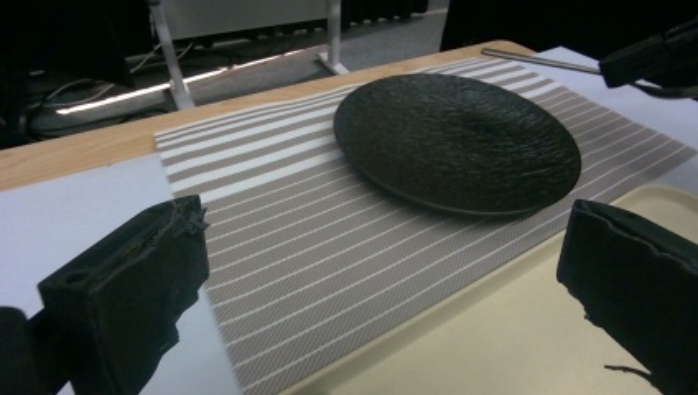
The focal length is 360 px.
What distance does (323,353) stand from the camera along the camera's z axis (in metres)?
0.19

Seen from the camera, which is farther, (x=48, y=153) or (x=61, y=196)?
(x=48, y=153)

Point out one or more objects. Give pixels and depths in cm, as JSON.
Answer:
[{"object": "plate", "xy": [456, 139], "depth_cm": 32.7}, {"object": "placemat", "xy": [288, 239], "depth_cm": 24.5}, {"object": "tray", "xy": [461, 346], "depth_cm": 19.3}]

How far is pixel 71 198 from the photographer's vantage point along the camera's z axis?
26.3 cm

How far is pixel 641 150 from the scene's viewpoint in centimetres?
34.1

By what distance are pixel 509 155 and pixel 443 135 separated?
0.195ft

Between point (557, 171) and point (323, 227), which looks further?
point (557, 171)

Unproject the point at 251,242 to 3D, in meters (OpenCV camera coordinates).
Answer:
(-0.066, 0.030, 0.241)

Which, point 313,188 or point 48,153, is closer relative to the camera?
point 313,188

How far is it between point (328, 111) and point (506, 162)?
6.96 inches

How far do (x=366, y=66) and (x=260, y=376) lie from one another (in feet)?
6.15

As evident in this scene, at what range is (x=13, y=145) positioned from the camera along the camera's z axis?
117.2 cm

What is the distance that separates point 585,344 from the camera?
19.7cm

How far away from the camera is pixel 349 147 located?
287 millimetres

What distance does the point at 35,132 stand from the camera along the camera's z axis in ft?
4.42

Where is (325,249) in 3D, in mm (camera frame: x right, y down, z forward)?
(-16, 34, 240)

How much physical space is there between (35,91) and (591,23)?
213.6 centimetres

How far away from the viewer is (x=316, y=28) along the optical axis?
2154 mm
